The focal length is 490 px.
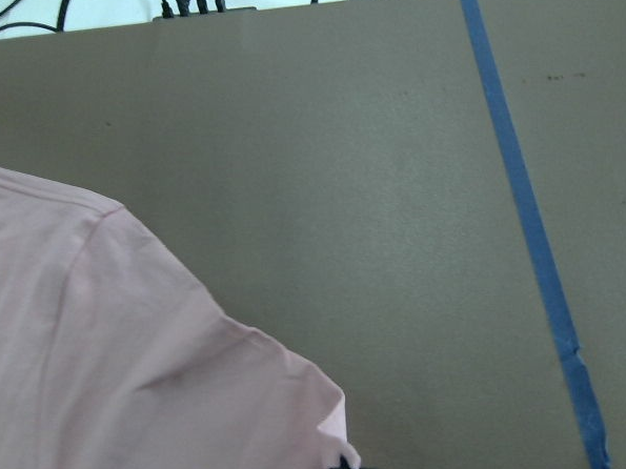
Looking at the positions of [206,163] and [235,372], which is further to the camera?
[206,163]

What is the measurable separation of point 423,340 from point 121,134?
0.640 feet

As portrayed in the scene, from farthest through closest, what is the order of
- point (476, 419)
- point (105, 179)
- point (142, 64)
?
1. point (142, 64)
2. point (105, 179)
3. point (476, 419)

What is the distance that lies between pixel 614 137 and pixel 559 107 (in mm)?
31

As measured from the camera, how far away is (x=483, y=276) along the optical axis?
0.224 meters

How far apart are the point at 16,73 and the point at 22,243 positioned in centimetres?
12.2

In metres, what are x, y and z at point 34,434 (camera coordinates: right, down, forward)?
(-0.118, 0.085, 0.204)

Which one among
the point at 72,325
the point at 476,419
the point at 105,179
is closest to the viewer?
the point at 476,419

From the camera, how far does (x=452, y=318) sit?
216mm

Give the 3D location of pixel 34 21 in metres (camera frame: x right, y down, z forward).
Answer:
(-0.274, -0.209, 0.475)

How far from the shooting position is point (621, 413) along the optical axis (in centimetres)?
19.5

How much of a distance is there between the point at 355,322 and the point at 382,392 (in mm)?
32

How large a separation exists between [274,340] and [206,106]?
0.141m

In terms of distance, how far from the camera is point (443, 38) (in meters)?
0.287

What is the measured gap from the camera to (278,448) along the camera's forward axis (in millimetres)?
197

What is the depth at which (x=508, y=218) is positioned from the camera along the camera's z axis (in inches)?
9.26

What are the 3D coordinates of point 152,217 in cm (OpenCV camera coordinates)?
(-8.2, -0.9, 24.8)

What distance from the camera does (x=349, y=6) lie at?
11.94 inches

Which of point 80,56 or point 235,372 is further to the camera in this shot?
point 80,56

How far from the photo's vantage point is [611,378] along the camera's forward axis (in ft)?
0.660

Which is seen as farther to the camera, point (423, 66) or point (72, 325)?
point (423, 66)

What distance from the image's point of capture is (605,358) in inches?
8.06

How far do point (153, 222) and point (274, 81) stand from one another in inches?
4.22
